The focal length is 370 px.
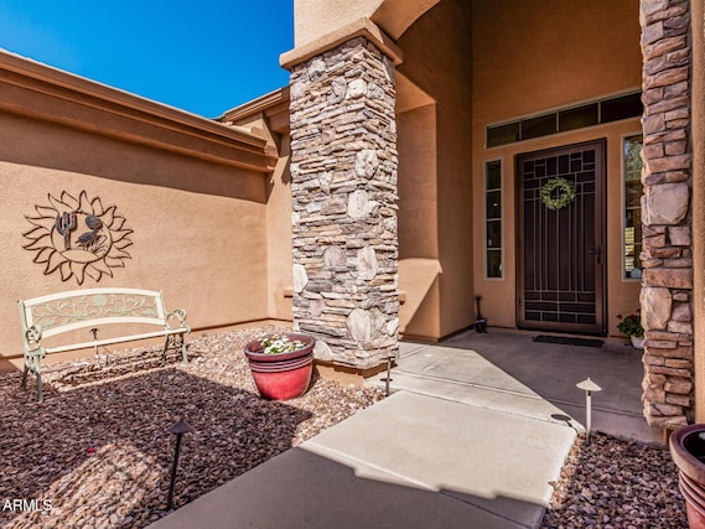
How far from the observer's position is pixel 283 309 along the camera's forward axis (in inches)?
250

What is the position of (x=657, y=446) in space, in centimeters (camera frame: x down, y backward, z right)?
(105, -209, 175)

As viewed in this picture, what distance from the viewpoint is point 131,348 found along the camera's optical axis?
4.87m

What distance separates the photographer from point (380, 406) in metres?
2.80

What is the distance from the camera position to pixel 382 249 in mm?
3428

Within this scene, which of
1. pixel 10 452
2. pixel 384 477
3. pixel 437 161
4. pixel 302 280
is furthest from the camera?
pixel 437 161

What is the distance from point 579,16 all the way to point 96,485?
6.74 m

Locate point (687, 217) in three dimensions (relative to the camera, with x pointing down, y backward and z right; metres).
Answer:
(-0.26, -2.00, 1.84)

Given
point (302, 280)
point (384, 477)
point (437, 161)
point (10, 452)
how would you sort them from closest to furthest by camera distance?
point (384, 477) < point (10, 452) < point (302, 280) < point (437, 161)

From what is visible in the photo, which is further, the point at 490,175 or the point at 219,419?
the point at 490,175

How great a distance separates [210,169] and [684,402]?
5.93m

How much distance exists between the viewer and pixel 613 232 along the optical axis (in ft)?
15.0

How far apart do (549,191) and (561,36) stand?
204cm

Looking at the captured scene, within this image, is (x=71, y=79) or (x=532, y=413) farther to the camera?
(x=71, y=79)

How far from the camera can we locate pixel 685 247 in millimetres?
2008

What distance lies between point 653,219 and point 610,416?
1.33 m

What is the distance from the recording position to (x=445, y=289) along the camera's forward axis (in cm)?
494

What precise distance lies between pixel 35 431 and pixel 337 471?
7.27 feet

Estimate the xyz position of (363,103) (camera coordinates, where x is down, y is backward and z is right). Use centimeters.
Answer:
(-143, -328, 10)

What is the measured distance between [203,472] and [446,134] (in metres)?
4.63

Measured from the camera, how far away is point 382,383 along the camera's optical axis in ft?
10.8

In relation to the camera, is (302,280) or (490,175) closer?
(302,280)

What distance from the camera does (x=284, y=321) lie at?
6.36m
